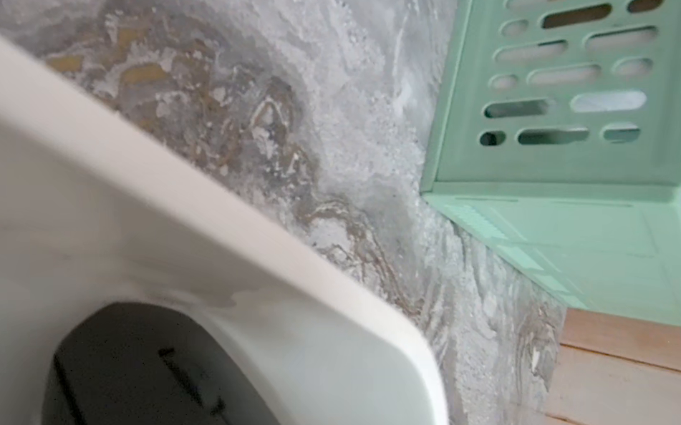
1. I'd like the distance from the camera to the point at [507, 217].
Depth: 0.250 metres.
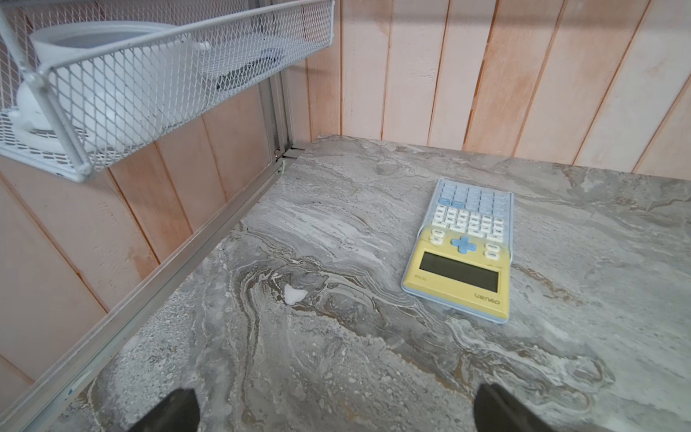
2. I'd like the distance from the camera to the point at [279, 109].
Depth: 0.475 metres.
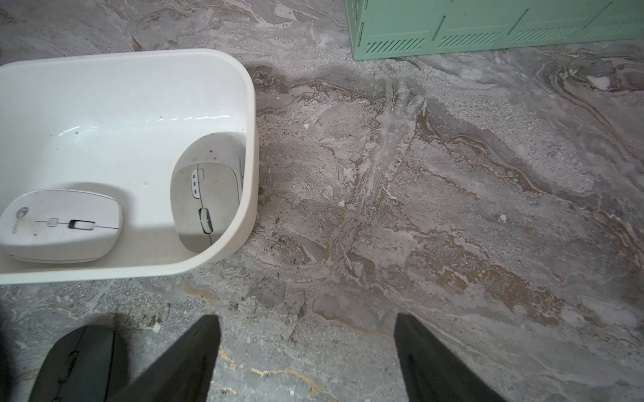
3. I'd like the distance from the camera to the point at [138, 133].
Depth: 0.240 metres.
